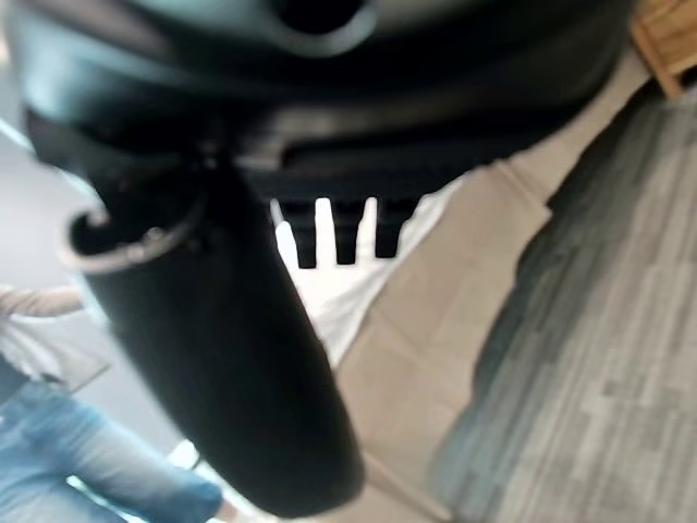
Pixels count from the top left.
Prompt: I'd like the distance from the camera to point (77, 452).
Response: Around 710 millimeters.

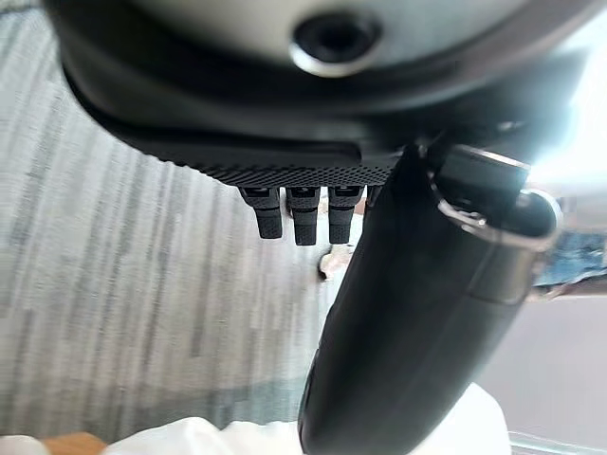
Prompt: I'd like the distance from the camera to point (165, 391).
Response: Around 664 millimeters.

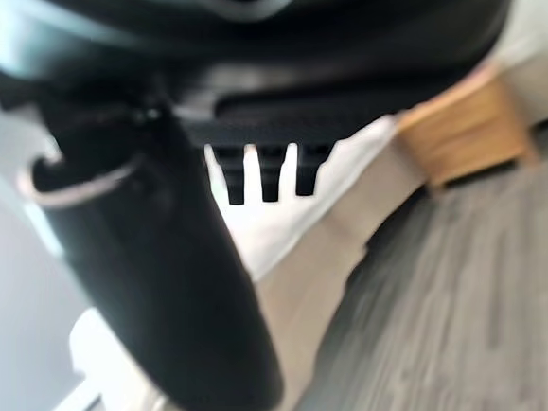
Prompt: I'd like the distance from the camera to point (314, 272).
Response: Around 888 millimeters.

